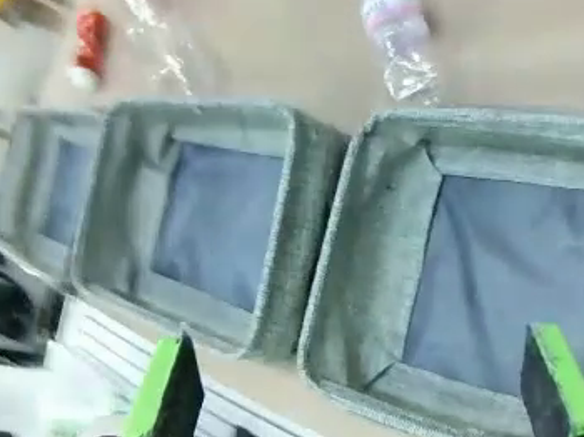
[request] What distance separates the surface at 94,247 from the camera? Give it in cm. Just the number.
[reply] 68.0
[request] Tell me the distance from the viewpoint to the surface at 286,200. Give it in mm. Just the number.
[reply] 485
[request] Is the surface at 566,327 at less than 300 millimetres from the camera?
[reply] no
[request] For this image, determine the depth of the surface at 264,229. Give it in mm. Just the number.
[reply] 609
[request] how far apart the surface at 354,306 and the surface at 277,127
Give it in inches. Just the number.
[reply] 7.4
